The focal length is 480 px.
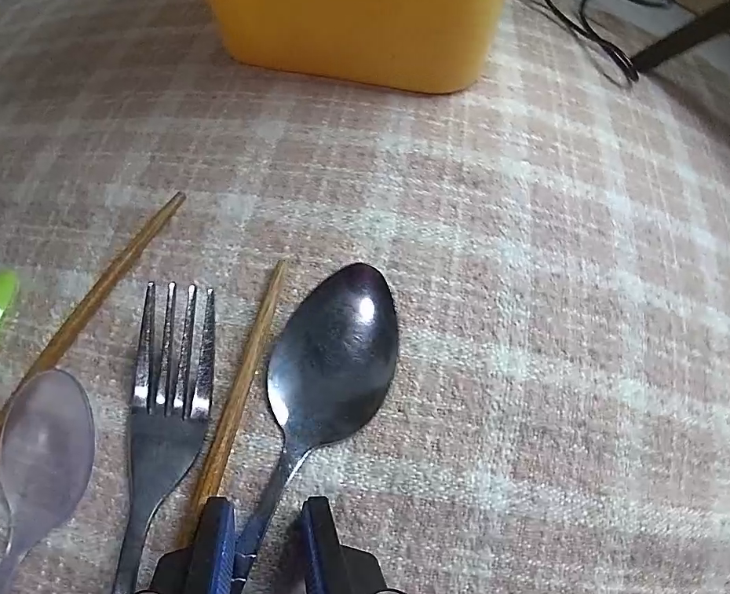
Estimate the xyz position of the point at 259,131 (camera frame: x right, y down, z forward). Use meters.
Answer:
(-0.039, -0.066, 0.181)

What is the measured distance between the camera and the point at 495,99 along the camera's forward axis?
19.9cm

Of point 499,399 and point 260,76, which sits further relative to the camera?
point 260,76

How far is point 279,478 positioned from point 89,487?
2.27 inches

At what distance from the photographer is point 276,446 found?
12.7 centimetres

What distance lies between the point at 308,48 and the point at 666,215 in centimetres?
16.4

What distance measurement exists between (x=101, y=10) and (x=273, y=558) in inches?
12.46

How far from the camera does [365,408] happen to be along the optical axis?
0.130 metres

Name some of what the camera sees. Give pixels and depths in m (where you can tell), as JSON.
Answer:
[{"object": "fork", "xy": [170, 383], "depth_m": 0.130}, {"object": "metal spoon", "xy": [332, 353], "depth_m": 0.132}, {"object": "clear plastic spoon", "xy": [45, 438]}]

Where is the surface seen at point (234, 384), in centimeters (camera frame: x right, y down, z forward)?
(-3.8, 2.5, 13.4)

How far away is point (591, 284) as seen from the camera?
6.26 inches

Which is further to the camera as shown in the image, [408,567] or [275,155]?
[275,155]

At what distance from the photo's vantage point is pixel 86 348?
0.136 meters

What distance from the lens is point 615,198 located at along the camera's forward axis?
18.0 centimetres

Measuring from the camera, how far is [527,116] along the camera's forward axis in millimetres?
196

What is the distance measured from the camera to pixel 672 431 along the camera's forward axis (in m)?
0.138

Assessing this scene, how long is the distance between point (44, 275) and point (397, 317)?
0.125 meters

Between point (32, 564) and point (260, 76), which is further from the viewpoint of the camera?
point (260, 76)
